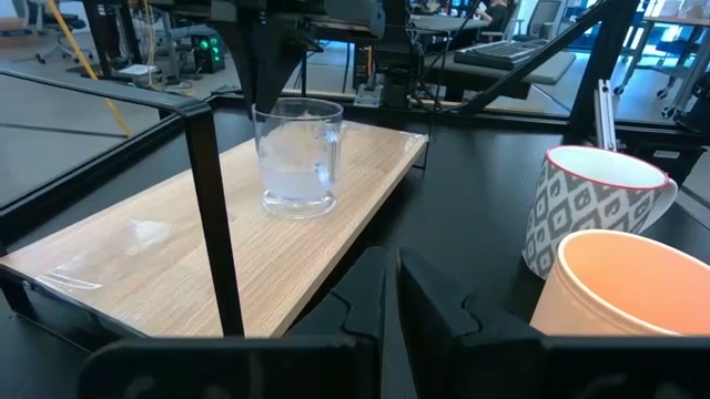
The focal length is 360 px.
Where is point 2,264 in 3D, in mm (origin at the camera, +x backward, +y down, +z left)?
(-228, 39, 227)

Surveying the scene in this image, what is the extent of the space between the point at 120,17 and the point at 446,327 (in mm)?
4854

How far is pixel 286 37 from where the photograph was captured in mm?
269

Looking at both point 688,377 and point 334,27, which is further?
point 334,27

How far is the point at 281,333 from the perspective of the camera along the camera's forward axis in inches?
7.97

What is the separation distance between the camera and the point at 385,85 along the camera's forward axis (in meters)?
0.70

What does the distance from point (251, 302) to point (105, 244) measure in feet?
0.42

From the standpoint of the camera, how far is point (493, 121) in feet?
2.30

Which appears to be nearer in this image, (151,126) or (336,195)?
(336,195)

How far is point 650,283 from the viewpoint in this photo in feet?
0.70

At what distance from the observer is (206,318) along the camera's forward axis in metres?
0.20

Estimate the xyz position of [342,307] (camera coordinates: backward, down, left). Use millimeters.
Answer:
(-67, 20, 3)

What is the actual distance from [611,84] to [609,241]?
604 millimetres

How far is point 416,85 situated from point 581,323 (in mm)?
608

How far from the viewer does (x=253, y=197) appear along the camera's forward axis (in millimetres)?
324

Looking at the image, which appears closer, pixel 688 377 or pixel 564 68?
pixel 688 377

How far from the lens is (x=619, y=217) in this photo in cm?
25.6
